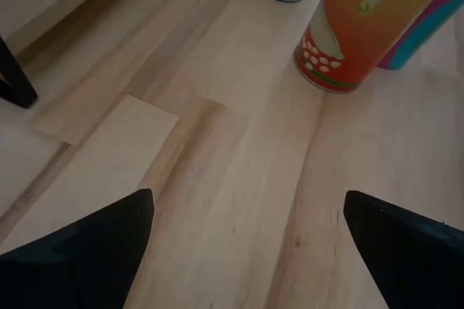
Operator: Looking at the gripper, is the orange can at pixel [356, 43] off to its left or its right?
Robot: right
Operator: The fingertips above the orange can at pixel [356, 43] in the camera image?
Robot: no
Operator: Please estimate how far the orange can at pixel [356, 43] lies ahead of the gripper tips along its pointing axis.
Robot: 103 mm
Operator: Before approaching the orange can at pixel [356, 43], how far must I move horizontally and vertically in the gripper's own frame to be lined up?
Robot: 74 mm right / 64 mm up
